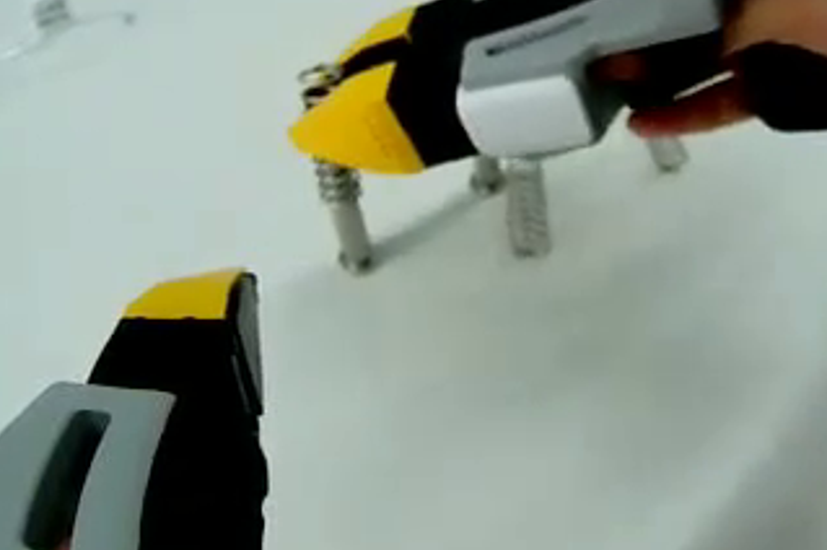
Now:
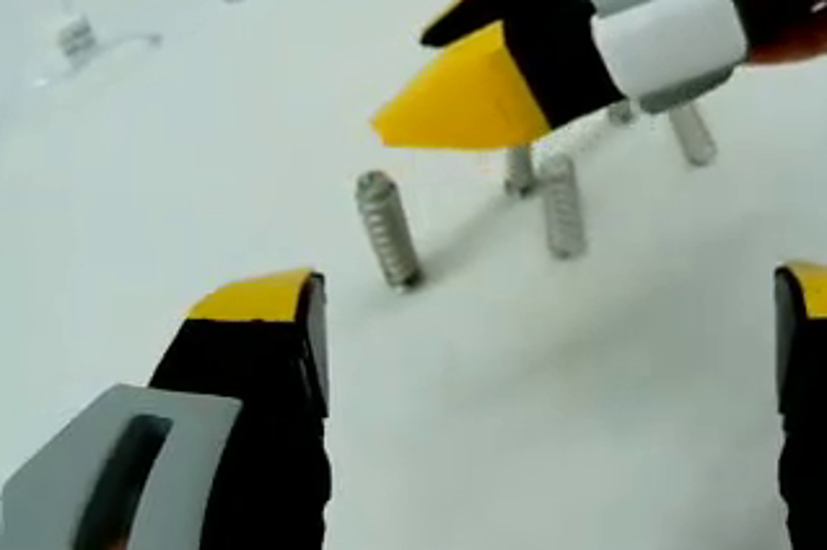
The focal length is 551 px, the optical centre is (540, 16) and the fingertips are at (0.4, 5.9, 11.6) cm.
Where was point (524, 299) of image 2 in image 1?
[484, 292]
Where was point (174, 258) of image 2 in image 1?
[132, 235]
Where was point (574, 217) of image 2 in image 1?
[538, 215]
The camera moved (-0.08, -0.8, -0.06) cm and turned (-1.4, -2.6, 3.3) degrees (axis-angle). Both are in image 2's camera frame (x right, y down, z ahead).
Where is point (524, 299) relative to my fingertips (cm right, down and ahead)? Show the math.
In image 1: (484, 292)
Lens distortion: too large to triangulate
Depth ≈ 19.3 cm
Right of the camera ≈ -0.6 cm
Down from the camera ≈ 11.0 cm
From the fingertips = (right, down, depth) - fingertips = (-0.6, 11.0, 19.3) - (0.4, 5.9, 11.6) = (-1.0, 5.1, 7.7) cm
Between the fingers? no
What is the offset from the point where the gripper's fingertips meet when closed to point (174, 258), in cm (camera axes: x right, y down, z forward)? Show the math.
In image 1: (132, 235)
Lens distortion: too large to triangulate
Depth ≈ 20.0 cm
Right of the camera ≈ -17.3 cm
Down from the camera ≈ 11.5 cm
From the fingertips = (right, down, depth) - fingertips = (-17.3, 11.5, 20.0) - (0.4, 5.9, 11.6) = (-17.7, 5.6, 8.4) cm
Between the fingers? no
